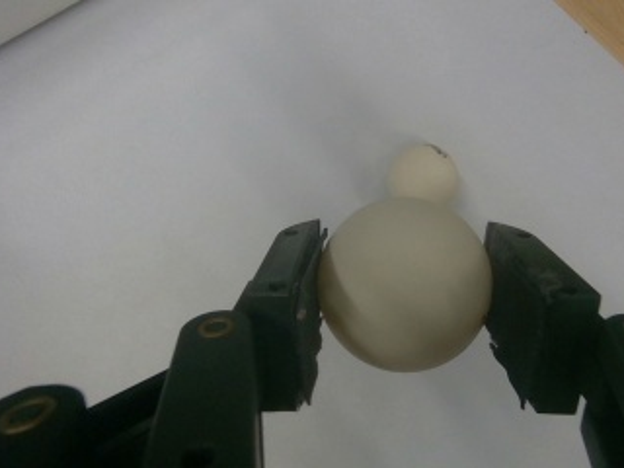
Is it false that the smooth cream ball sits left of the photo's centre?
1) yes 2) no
1
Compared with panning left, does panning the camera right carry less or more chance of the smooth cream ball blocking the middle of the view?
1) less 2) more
2
